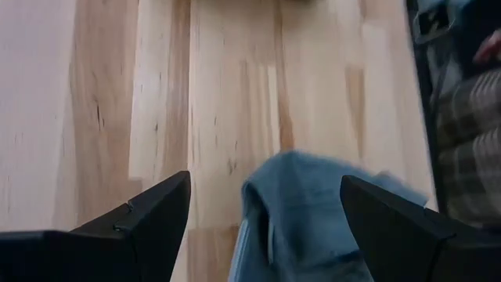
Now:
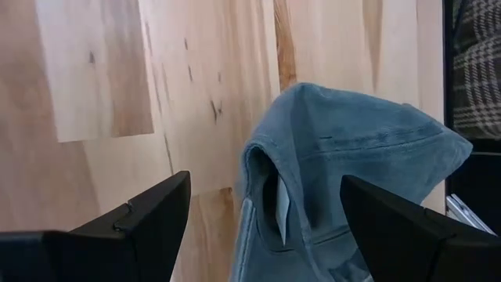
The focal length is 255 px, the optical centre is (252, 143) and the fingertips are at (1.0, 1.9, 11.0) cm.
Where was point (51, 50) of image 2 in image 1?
[134, 122]
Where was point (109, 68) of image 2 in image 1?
[165, 134]
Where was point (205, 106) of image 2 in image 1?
[224, 164]
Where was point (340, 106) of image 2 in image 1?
[317, 168]
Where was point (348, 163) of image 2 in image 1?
[325, 210]
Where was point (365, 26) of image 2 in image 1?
[351, 109]
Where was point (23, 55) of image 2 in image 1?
[119, 123]
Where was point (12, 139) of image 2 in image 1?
[103, 175]
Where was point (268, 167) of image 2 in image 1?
[260, 203]
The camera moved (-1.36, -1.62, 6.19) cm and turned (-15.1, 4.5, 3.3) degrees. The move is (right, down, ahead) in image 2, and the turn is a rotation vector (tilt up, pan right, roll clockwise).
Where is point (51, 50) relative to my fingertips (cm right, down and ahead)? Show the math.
Match in image 1: (134, 122)
Lens distortion: small
Without the rotation = (134, 122) rotated by (15.1, -4.5, -3.3) degrees = (98, 57)
Parallax in x = 98 - 51 = 47 px
Pixels from centre = 98 - 252 = -154 px
Depth = (focal length * move right - pixels from centre * move ahead) / parallax = (255 * (-1.36) - (-154) * 6.19) / 47 = (-346.8 - (-953.26)) / 47 = 606.46 / 47 = 12.9 cm
Right of the camera ≈ -10.3 cm
Down from the camera ≈ -4.8 cm
From the fingertips = (right, down, depth) - fingertips = (-10.3, -4.8, 12.9) - (1.0, 1.9, 11.0) = (-11.3, -6.7, 1.9) cm
If I closed now, would that point be between the fingertips? no
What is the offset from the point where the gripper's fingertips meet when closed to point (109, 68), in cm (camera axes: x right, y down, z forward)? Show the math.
Match in image 1: (165, 134)
Lens distortion: small
Without the rotation = (165, 134) rotated by (15.1, -4.5, -3.3) degrees = (135, 69)
Parallax in x = 135 - 109 = 26 px
Pixels from centre = 135 - 252 = -117 px
Depth = (focal length * move right - pixels from centre * move ahead) / parallax = (255 * (-1.36) - (-117) * 6.19) / 26 = (-346.8 - (-724.23)) / 26 = 377.43 / 26 = 14.5 cm
Right of the camera = (x - centre x) * depth / focal length = (109 - 252) * 14.5 / 255 = -8.1 cm
Down from the camera = (y - centre y) * depth / focal length = (68 - 143) * 14.5 / 255 = -4.3 cm
From the fingertips = (right, down, depth) - fingertips = (-8.1, -4.3, 14.5) - (1.0, 1.9, 11.0) = (-9.1, -6.2, 3.5) cm
If I closed now, would that point be between the fingertips? no
